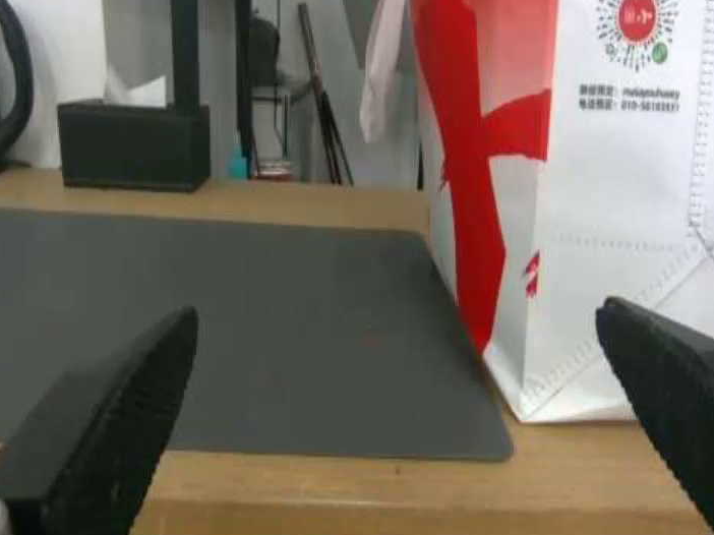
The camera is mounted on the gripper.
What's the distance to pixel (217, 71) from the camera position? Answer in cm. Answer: About 134.9 cm.
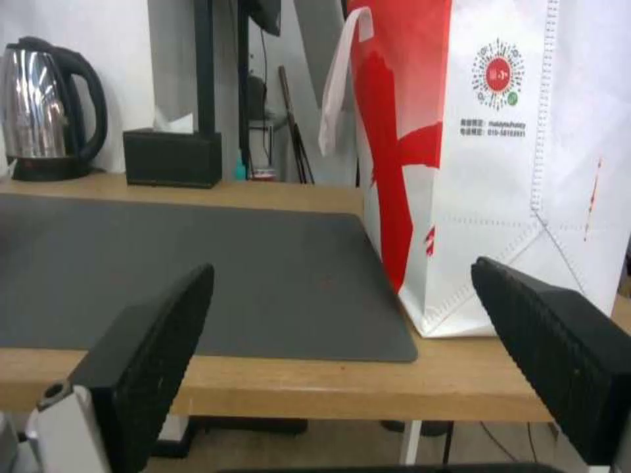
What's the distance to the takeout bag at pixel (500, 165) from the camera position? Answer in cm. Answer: About 28.2 cm.
